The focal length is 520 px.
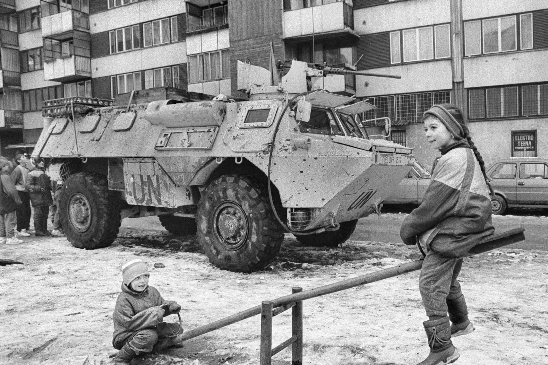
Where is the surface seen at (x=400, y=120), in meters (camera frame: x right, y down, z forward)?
(5.02, -2.47, 20.63)

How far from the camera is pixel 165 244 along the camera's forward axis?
8.81 metres

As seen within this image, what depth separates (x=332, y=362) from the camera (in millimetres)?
3492

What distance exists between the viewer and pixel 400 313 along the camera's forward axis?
14.9 ft

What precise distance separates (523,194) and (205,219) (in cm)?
855

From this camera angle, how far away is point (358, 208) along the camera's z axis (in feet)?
21.9

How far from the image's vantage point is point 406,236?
3205 mm

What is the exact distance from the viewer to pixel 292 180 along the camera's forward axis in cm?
593

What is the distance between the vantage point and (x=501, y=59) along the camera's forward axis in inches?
733

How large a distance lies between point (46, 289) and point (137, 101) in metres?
3.26

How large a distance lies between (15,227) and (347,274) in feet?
23.4

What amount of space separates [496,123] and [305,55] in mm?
8350

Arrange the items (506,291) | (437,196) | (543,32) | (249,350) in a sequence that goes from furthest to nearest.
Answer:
1. (543,32)
2. (506,291)
3. (249,350)
4. (437,196)

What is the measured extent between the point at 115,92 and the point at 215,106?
940 inches

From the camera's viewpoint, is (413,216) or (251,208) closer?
(413,216)

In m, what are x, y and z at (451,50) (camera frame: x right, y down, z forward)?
(6.70, -4.97, 19.47)

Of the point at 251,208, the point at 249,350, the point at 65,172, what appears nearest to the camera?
the point at 249,350

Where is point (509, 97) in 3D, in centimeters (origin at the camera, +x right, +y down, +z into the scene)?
(858, -310, 1870)

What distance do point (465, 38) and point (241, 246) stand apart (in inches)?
636

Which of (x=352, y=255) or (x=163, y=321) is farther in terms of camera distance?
(x=352, y=255)

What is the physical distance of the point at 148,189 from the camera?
7.46 m

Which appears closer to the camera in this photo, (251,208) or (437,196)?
(437,196)

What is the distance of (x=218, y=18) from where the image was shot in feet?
82.8
